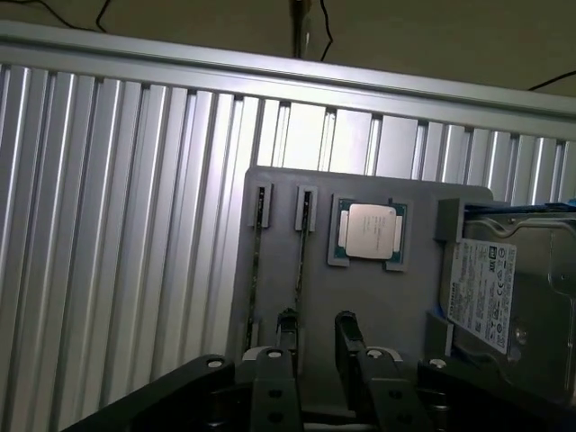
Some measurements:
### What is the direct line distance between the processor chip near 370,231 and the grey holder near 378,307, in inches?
2.6 inches.

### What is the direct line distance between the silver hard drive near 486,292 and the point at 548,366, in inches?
2.4 inches.

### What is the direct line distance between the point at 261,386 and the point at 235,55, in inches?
11.0 inches.

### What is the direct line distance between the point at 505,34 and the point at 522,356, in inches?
49.0 inches.

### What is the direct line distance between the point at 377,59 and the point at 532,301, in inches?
41.4 inches.

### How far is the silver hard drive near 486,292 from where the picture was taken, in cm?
21.9 centimeters.

